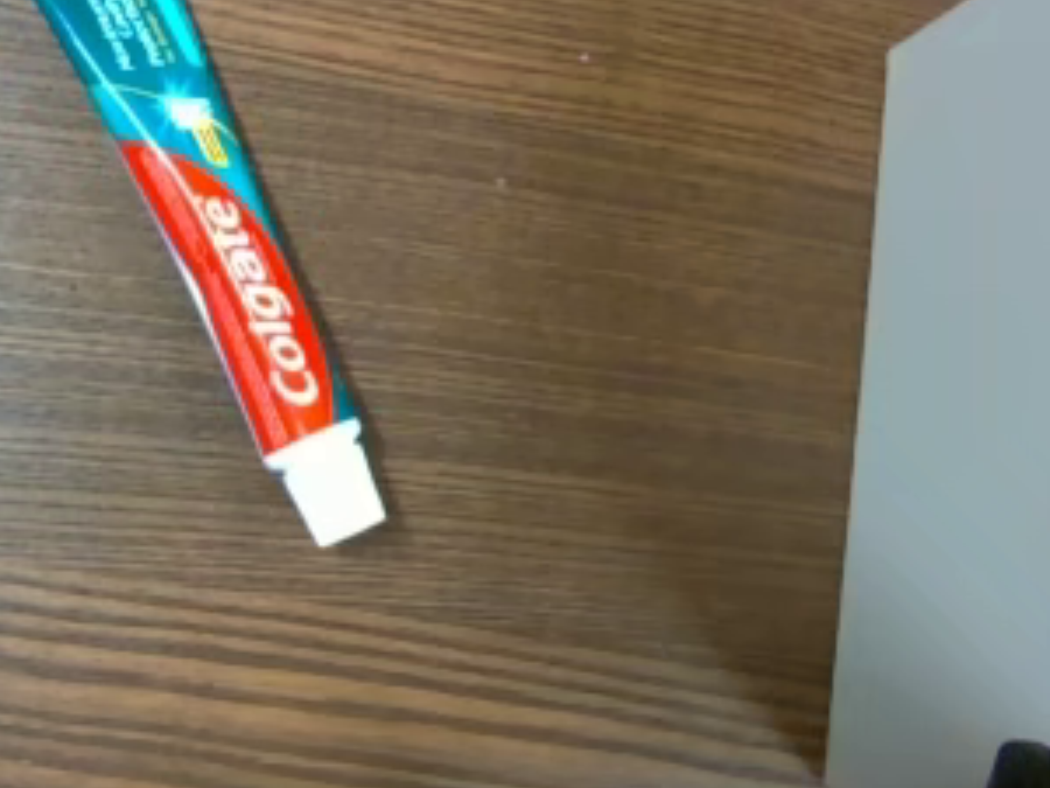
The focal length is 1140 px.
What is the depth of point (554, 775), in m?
0.260
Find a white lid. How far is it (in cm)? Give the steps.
Location: (323, 464)
Endpoints: (311, 437), (352, 534)
Size in the image = sqrt((352 - 311)**2 + (534 - 437)**2) = 105 px
Real size ~ 2.2 cm
Depth = focal length * real size / size in the image = 1140 * 2.2 / 105 = 23.9 cm
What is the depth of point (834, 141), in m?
0.283
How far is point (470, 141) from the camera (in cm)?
26.7
